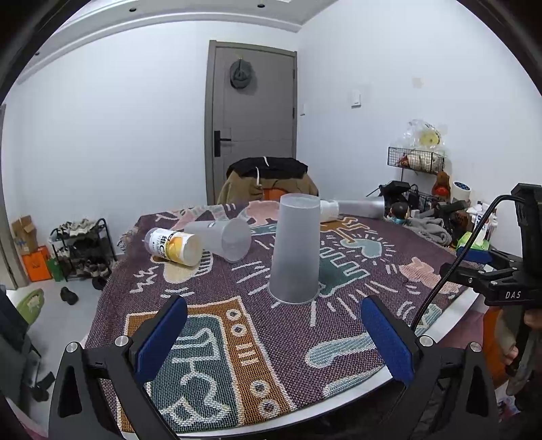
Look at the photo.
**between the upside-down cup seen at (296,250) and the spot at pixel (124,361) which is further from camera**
That's the upside-down cup seen at (296,250).

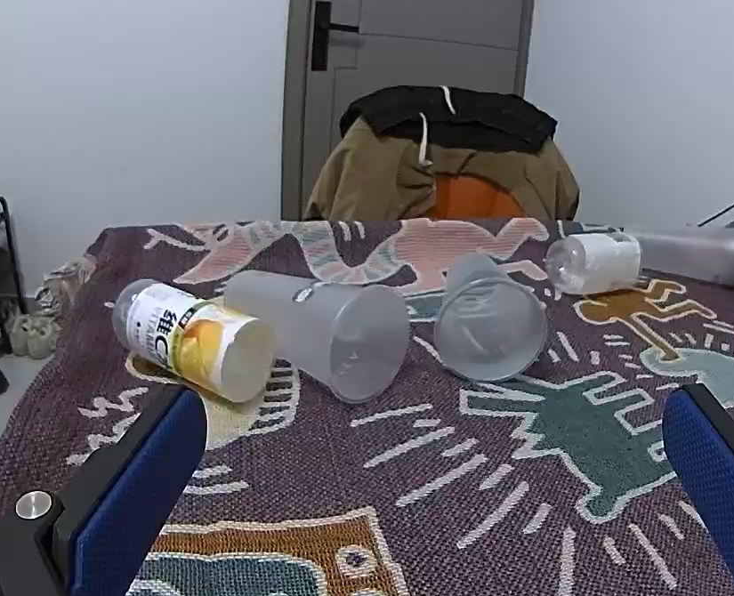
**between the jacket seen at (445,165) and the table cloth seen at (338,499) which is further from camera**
That's the jacket.

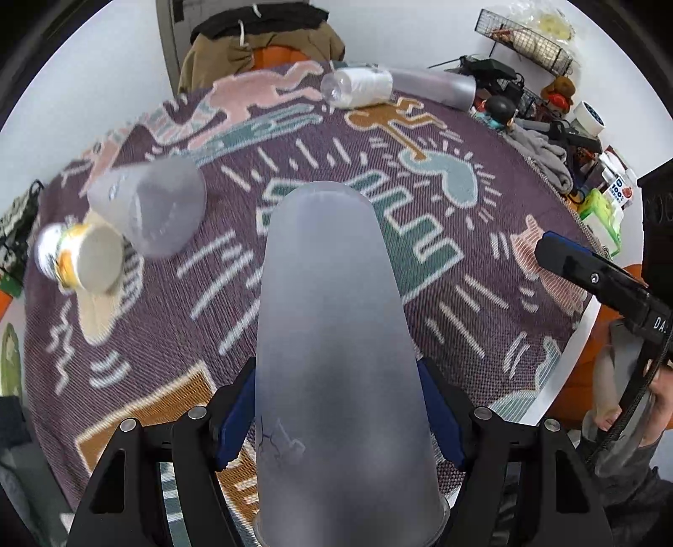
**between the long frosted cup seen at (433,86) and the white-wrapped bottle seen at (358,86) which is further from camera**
That's the long frosted cup.

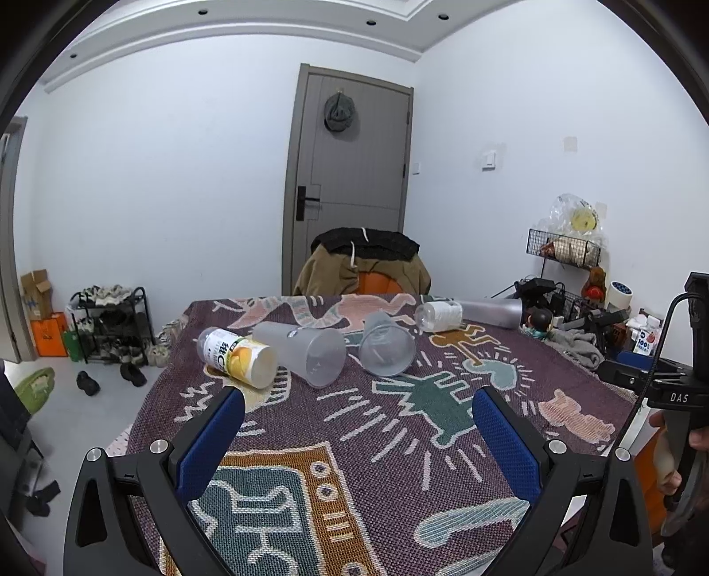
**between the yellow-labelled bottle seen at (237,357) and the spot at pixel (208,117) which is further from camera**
That's the spot at pixel (208,117).

